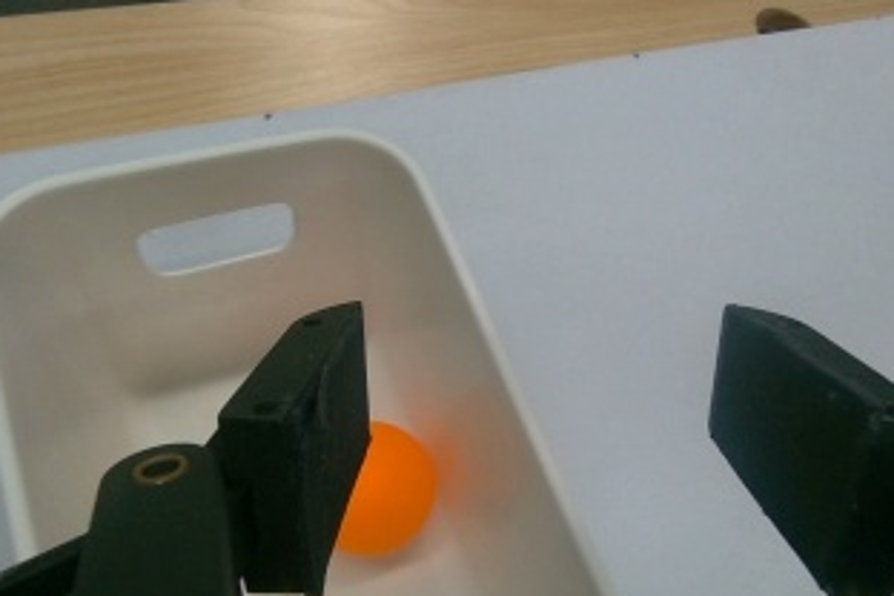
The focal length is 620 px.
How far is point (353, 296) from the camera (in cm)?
21.0
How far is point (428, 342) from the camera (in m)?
0.181
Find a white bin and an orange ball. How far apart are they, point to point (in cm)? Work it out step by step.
White bin: at (462, 290), depth ≈ 14.5 cm
Orange ball: at (391, 482), depth ≈ 20.1 cm
Difference in the image plane ≈ 6.3 cm
Depth difference = 20.1 - 14.5 = 5.6 cm
Straight-line distance = √(difference in the image plane² + depth difference²) = √(6.3² + 5.6²) = 8.4 cm
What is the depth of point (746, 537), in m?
0.238
